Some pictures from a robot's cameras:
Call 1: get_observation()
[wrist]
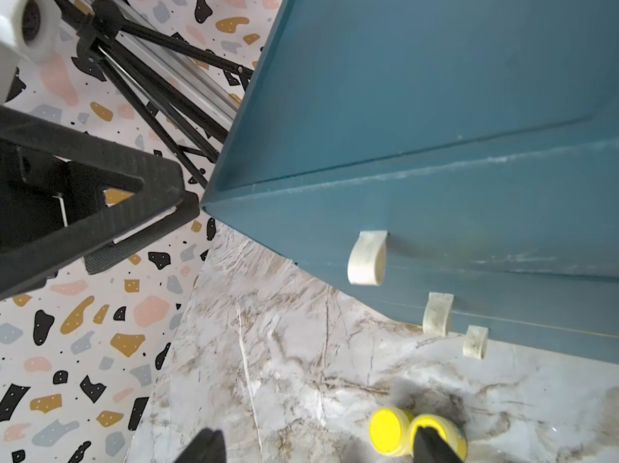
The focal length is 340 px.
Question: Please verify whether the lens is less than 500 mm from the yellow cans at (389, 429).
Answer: Yes.

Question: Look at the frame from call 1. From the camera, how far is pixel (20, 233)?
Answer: Approximately 125 mm.

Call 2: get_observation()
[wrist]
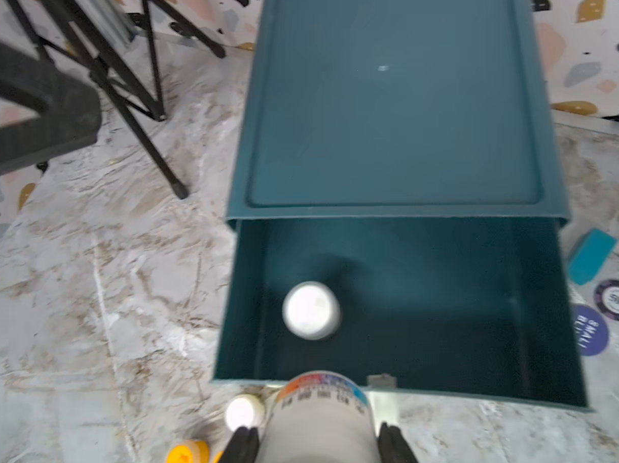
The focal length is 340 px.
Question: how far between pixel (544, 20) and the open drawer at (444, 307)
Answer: Approximately 352 mm.

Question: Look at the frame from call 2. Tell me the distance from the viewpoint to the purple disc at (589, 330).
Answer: Approximately 334 mm.

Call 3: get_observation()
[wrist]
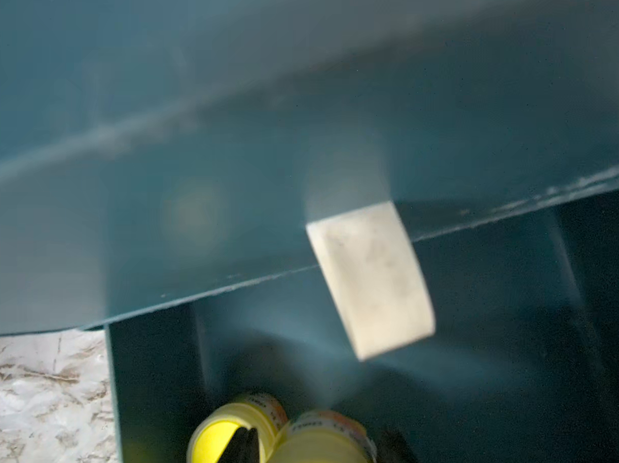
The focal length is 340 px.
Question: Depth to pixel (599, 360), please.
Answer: Approximately 154 mm.

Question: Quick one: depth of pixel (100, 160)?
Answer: Approximately 39 mm.

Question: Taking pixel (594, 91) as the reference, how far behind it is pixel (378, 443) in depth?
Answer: Approximately 38 mm.

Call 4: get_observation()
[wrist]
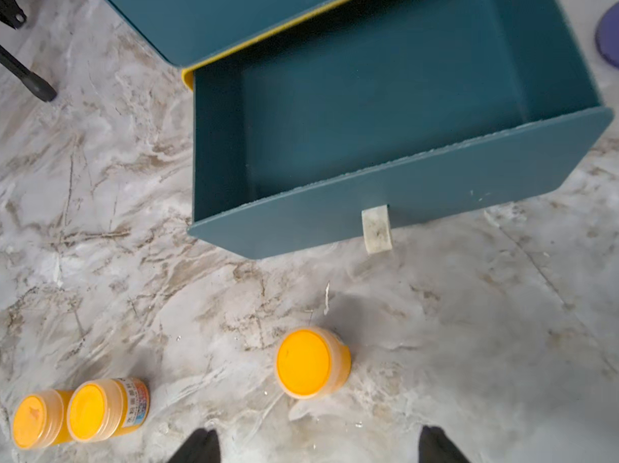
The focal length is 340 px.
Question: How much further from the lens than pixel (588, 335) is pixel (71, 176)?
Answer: Approximately 179 mm.

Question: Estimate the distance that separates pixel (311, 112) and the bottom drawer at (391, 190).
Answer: Approximately 116 mm.

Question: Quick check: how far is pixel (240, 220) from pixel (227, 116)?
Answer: Approximately 102 mm.

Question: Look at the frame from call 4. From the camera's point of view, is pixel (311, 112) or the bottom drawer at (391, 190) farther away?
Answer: Pixel (311, 112).

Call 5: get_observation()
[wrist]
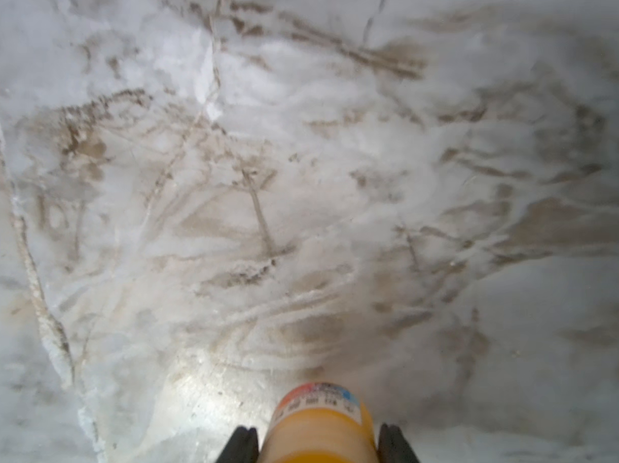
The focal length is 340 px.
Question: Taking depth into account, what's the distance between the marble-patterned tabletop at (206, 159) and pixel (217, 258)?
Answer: Approximately 36 mm.

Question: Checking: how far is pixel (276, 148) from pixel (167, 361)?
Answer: Approximately 88 mm.

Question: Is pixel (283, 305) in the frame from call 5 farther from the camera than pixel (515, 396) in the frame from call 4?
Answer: No.

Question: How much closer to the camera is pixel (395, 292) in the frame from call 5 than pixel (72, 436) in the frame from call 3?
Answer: 138 mm.

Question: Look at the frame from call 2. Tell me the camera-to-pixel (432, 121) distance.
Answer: Approximately 204 mm.

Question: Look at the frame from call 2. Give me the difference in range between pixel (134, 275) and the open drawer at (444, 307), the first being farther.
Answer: Approximately 244 mm.

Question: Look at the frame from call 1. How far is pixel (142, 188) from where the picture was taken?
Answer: Approximately 134 mm.

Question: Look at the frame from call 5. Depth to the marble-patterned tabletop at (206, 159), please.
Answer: Approximately 136 mm.

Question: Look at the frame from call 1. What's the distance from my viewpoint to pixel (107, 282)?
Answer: Approximately 602 mm.

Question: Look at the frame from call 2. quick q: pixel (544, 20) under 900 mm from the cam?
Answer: Yes.

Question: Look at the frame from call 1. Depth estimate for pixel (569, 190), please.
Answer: Approximately 82 mm.

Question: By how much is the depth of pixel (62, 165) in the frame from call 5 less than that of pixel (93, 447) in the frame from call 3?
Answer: 112 mm.

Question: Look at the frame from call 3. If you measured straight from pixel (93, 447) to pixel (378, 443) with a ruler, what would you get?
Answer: Approximately 273 mm.

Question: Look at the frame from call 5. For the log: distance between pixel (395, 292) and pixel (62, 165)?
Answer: Approximately 142 mm.

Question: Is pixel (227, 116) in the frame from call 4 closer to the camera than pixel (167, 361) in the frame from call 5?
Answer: No.

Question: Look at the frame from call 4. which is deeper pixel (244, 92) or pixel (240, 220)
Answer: Pixel (244, 92).

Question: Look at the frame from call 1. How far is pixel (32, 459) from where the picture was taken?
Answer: Approximately 529 mm.

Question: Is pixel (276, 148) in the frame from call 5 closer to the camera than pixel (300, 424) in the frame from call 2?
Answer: No.

